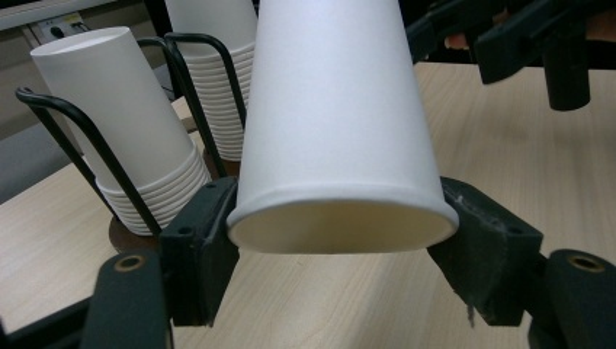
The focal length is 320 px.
[request] From the camera's point of view, which is nearer: the point at (21, 83) or the point at (138, 169)?
[reply] The point at (138, 169)
[request] From the camera, how far is the point at (481, 221), in inches? Round it.
[reply] 3 inches
[request] Where along the depth axis is the point at (83, 189), counting from the camera, in inches? Round it.
[reply] 12 inches
[request] How far does the point at (281, 69) lie from the point of view of this shot, in inches? Round it.
[reply] 3 inches
[request] Do you think the point at (484, 47) or the point at (64, 269) is closer to the camera?
[reply] The point at (484, 47)
[request] Between the point at (21, 83) and the point at (138, 169), how far is it, in inches? Round it.
[reply] 56 inches
